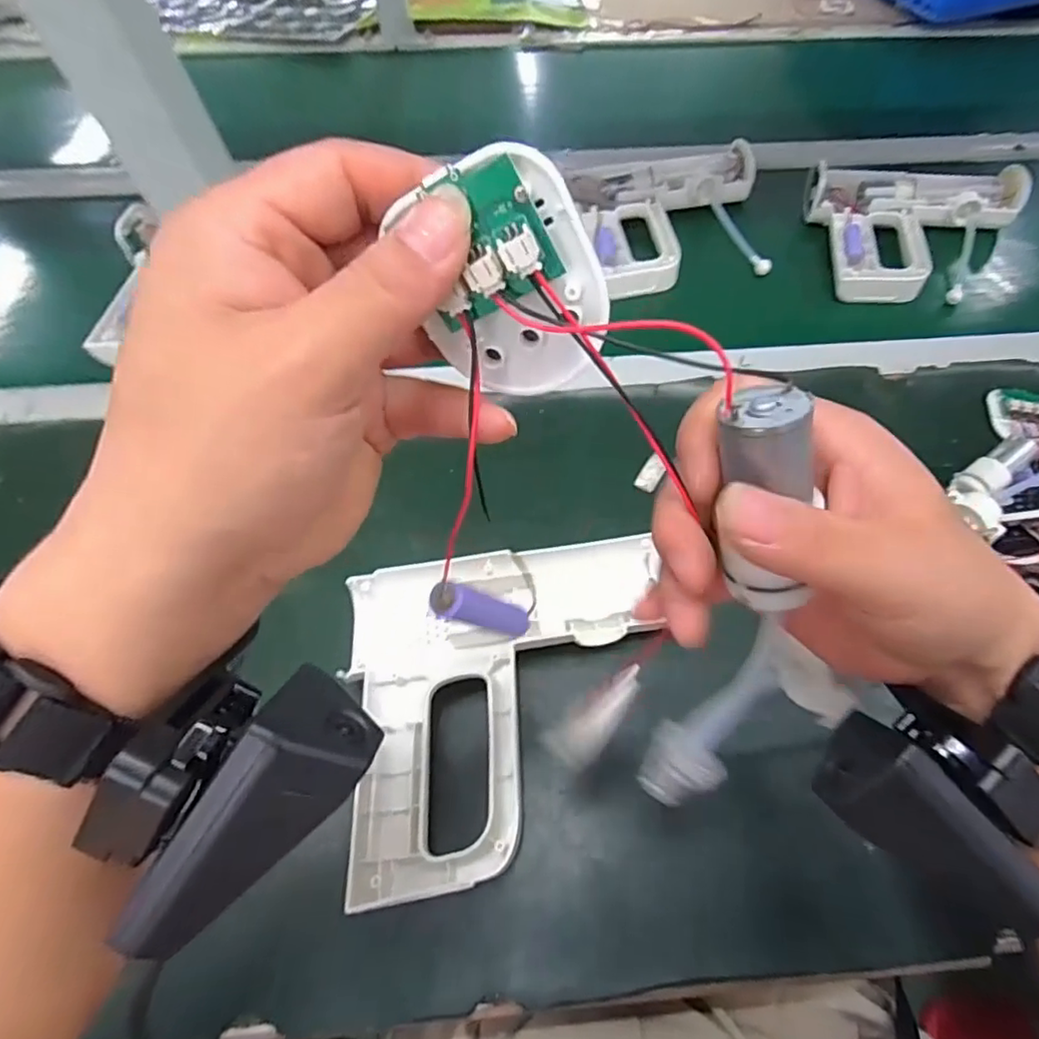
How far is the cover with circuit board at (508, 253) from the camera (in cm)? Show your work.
Endpoints: (451, 163), (555, 389)
Actual span ≈ 6.2 cm
Apparent span = √((555 - 451)² + (389 - 163)²) = 249 px
Focal length ≈ 610 px
Distance = focal length × actual span / apparent span = 610 × 6.2 / 249 = 15.2 cm
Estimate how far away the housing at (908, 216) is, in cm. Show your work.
Endpoints: (806, 196), (1029, 199)
Actual span ≈ 22.4 cm
Apparent span = √((1029 - 806)² + (199 - 196)²) = 223 px
Distance = focal length × actual span / apparent span = 610 × 22.4 / 223 = 61.3 cm
